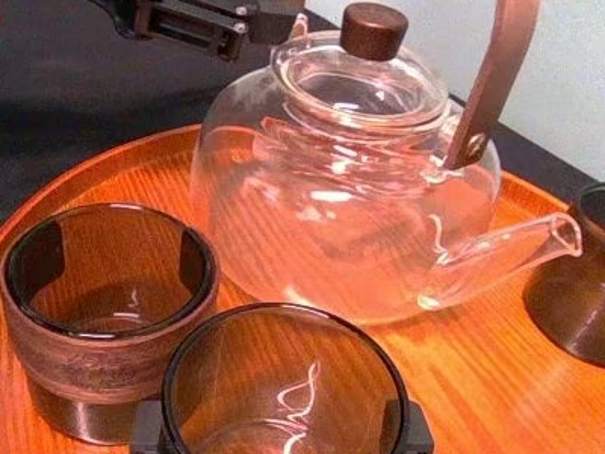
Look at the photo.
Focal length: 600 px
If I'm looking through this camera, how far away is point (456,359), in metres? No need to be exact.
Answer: about 0.27 m
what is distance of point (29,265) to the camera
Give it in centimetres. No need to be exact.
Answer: about 21 cm
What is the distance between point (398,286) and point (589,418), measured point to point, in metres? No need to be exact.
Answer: about 0.10 m
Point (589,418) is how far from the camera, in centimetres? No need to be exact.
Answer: about 26 cm
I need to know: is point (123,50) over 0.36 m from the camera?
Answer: yes
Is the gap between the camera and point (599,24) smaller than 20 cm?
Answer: no
